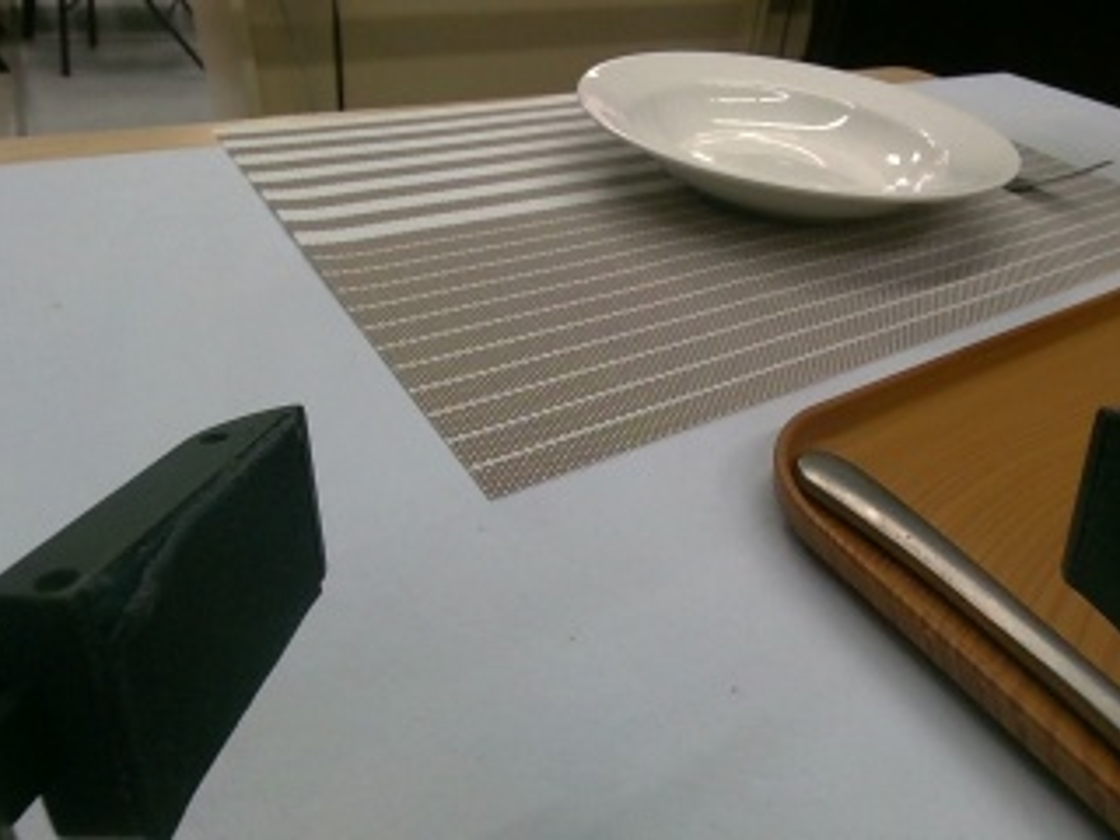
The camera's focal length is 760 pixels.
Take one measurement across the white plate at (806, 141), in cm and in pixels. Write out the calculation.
Real size ≈ 19.0 cm
Edge pixels: (583, 98), (1002, 181)
Size in pixels = √((1002 − 583)² + (181 − 98)²) = 427 px
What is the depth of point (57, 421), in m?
0.201
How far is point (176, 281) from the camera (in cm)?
26.1
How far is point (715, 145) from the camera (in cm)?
40.7
